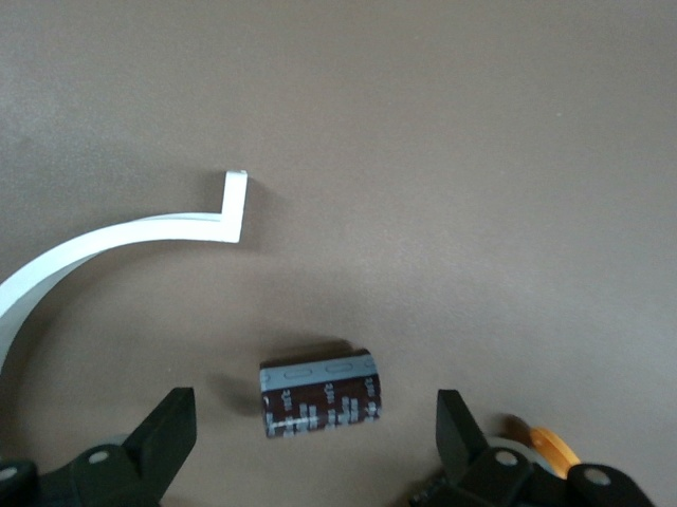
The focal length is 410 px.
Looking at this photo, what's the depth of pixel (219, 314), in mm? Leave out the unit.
169

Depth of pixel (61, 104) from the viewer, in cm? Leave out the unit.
15.1

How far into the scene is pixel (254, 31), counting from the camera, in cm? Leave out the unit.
16.6

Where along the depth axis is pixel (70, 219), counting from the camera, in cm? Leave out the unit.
15.4

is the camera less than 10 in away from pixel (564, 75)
Yes.

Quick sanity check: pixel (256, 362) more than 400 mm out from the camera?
No.

